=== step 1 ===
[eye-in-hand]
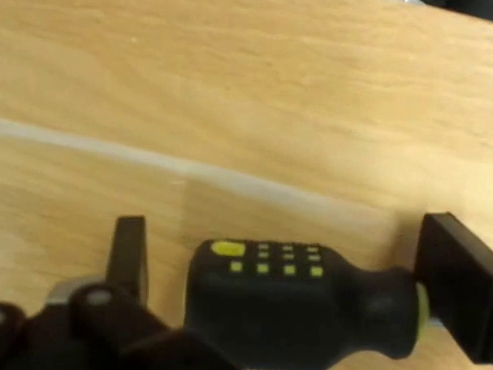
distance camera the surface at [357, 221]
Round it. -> ~0.18 meters
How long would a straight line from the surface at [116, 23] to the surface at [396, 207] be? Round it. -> ~0.10 meters
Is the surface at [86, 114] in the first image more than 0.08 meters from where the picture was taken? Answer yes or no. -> Yes
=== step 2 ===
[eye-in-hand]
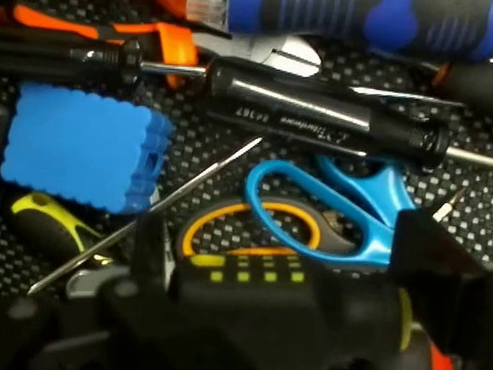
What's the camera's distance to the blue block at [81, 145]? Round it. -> ~0.28 meters
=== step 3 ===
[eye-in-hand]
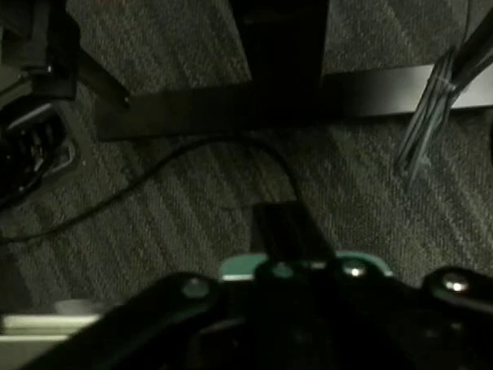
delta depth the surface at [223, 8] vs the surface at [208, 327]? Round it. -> ~0.89 meters
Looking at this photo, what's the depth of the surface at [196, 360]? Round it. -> ~0.11 meters
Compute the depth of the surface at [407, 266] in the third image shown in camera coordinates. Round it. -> ~0.91 meters
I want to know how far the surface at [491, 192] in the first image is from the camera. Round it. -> ~0.18 meters
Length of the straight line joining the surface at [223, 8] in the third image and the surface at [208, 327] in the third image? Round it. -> ~0.94 meters
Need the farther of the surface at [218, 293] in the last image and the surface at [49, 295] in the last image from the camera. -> The surface at [49, 295] in the last image
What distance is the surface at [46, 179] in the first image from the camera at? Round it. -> ~0.18 meters
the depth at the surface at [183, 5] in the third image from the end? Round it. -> ~0.18 meters
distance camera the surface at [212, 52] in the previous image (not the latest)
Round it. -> ~0.28 meters
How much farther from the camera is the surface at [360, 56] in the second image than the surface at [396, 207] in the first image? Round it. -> 0.10 meters
